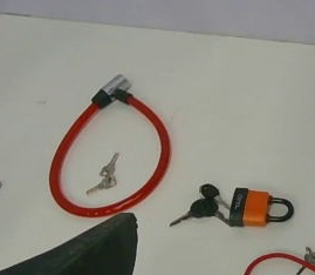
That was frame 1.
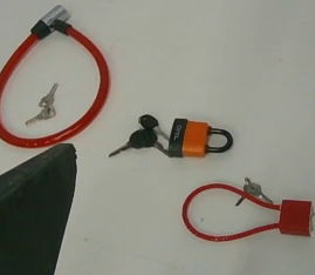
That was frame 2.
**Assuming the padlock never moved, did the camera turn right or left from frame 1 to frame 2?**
right

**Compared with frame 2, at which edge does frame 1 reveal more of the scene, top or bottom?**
top

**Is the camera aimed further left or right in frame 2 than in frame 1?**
right

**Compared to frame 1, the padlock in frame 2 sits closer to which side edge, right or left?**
left

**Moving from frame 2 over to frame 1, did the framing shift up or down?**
up

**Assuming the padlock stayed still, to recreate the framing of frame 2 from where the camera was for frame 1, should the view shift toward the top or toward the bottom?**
toward the bottom

